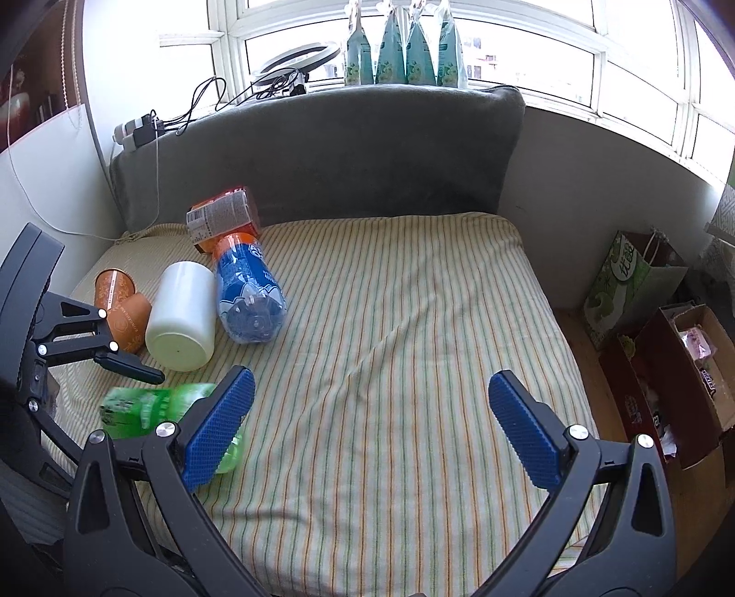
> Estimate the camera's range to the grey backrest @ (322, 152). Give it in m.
0.399
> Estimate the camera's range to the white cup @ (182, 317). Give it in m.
0.207
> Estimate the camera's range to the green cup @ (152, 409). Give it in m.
0.137
